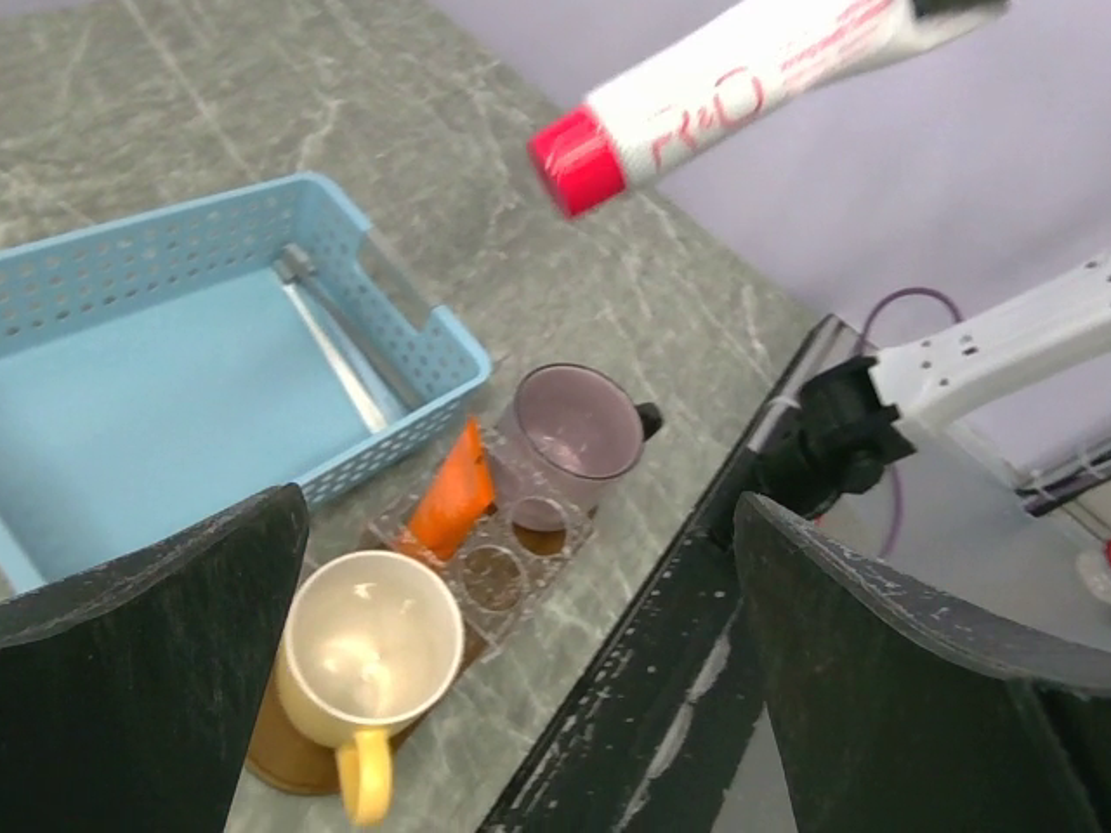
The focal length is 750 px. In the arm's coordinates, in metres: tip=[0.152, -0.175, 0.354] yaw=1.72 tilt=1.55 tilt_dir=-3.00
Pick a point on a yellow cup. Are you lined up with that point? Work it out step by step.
Yellow cup: at (368, 660)
Where the gripper would land if lowered straight down: (296, 812)
Offset right in the image ≈ 0.020 m
Offset up in the image ≈ 0.075 m
Image right, in the arm's axes = (cos(yaw), sin(yaw)) = (cos(1.72), sin(1.72)) = (-0.149, 0.989)
Image up, in the arm's axes = (-sin(yaw), cos(yaw)) = (-0.989, -0.149)
Move = offset right × image right + offset up × image up = 0.020 × (-0.149, 0.989) + 0.075 × (-0.989, -0.149) = (-0.077, 0.009) m
New position = tip + move = (0.152, -0.175) + (-0.077, 0.009) = (0.075, -0.166) m
Distance to move = √((-0.077)² + 0.009²) = 0.078 m
Lined up (within 0.02 m)? 0.078 ≥ 0.02, so no
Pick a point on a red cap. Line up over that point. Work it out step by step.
Red cap: at (573, 155)
Where the gripper would land if lowered straight down: (296, 812)
Offset right in the image ≈ 0.008 m
Offset up in the image ≈ 0.110 m
Image right, in the arm's axes = (cos(yaw), sin(yaw)) = (cos(1.72), sin(1.72)) = (-0.149, 0.989)
Image up, in the arm's axes = (-sin(yaw), cos(yaw)) = (-0.989, -0.149)
Move = offset right × image right + offset up × image up = 0.008 × (-0.149, 0.989) + 0.110 × (-0.989, -0.149) = (-0.110, -0.008) m
New position = tip + move = (0.152, -0.175) + (-0.110, -0.008) = (0.042, -0.183) m
Distance to move = √((-0.110)² + (-0.008)²) = 0.110 m
Lined up to begin with (within 0.02 m)? 0.110 ≥ 0.02, so no
